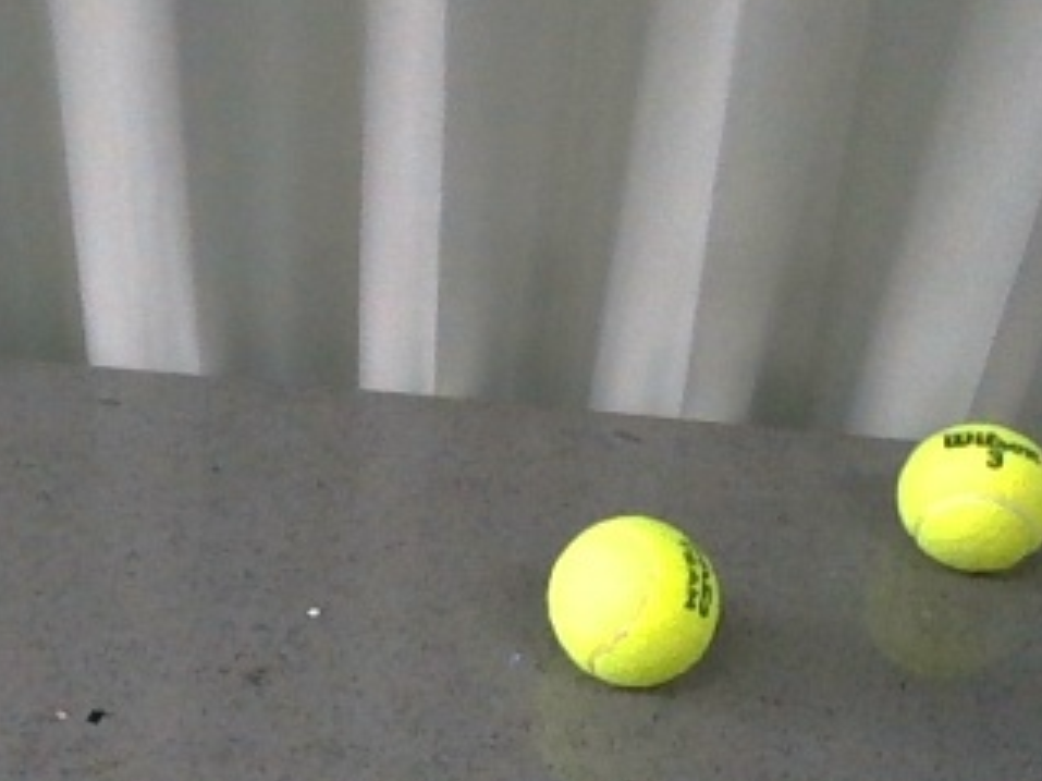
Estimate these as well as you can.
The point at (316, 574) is 0 inches above the work surface.
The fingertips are 10 inches off the work surface.
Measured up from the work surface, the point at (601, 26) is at 8 inches.
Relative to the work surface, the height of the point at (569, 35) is 8 inches.
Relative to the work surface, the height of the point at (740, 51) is 8 inches.
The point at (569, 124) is 6 inches above the work surface.
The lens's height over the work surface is 13 inches.
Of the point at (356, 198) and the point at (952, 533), the point at (356, 198) is higher.
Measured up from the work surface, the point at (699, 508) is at 0 inches.
